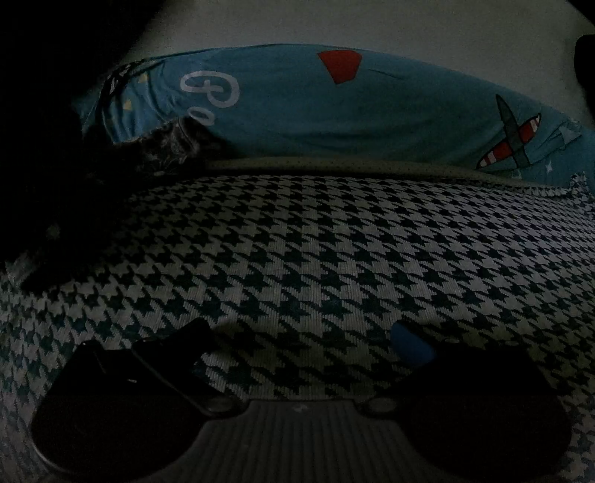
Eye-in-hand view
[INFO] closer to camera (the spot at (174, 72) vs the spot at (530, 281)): the spot at (530, 281)
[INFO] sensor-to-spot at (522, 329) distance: 5.7 inches
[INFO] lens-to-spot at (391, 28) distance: 12.3 inches
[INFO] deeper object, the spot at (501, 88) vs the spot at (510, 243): the spot at (501, 88)
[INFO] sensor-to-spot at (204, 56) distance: 11.7 inches
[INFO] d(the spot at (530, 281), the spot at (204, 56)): 18.3 inches
